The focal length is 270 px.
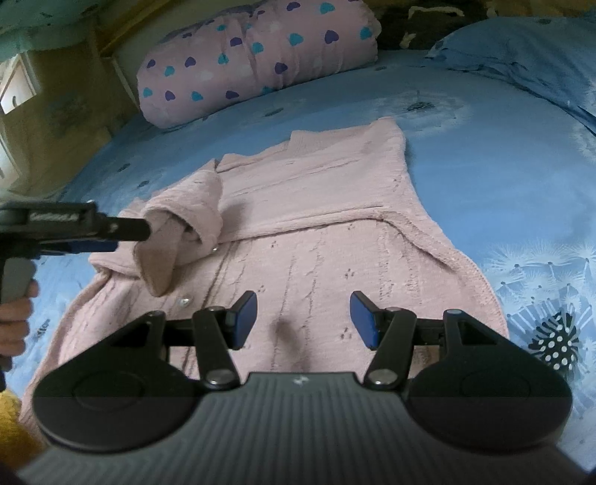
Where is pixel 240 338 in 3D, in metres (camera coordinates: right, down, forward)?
(-0.023, 0.041, 0.098)

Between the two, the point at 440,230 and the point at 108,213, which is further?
the point at 108,213

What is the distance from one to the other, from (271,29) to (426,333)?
86.6cm

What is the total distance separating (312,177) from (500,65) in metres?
0.49

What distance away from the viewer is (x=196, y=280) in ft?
0.80

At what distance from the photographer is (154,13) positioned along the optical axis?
3.127 ft

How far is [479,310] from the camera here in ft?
0.42

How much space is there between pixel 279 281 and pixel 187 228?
0.343 feet

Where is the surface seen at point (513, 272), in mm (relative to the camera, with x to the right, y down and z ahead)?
(143, 29, 146)

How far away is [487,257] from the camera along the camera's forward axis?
6.46 inches

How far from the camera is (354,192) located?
9.64 inches

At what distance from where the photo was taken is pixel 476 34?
18.02 inches

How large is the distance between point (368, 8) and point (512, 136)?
679mm

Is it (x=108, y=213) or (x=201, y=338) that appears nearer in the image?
(x=201, y=338)

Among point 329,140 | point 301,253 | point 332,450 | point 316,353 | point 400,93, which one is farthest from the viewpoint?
point 400,93

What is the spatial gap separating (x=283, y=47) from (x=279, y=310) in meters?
0.78

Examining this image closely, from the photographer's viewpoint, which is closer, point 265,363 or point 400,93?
point 265,363

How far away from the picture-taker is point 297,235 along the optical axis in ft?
0.82

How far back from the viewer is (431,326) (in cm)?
8.5

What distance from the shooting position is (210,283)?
23.2cm

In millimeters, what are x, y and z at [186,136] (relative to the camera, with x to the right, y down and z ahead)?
(-359, -285, 772)

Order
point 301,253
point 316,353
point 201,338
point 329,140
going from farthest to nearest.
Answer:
point 329,140 → point 301,253 → point 316,353 → point 201,338

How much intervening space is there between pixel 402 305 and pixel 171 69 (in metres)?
0.98
